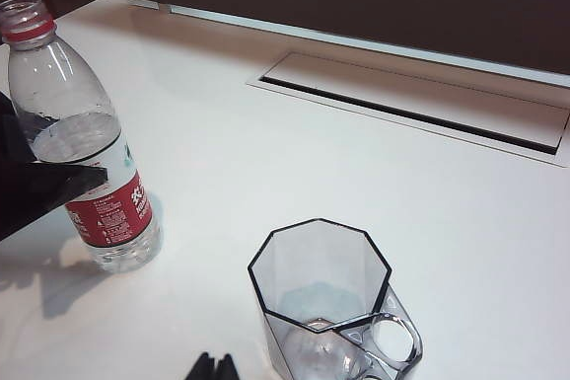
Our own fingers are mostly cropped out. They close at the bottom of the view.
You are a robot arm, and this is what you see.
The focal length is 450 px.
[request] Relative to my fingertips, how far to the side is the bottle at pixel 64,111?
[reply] Left: 12.8 cm
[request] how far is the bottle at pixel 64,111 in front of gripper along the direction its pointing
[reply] 22.5 cm
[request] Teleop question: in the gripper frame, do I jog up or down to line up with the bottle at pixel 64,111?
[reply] Down
